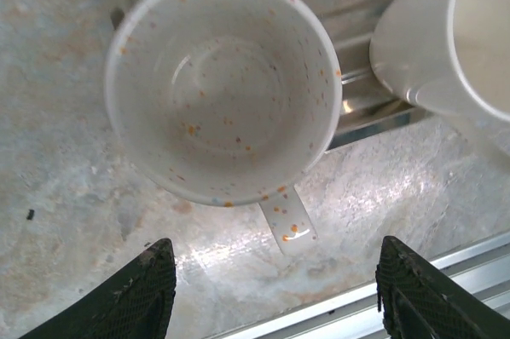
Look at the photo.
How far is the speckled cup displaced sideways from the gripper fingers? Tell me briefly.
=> Looks like 1.4 inches left.
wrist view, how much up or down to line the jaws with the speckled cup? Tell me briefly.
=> 0.1 inches up relative to the gripper axis.
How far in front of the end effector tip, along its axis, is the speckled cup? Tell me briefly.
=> Estimated 5.5 inches.
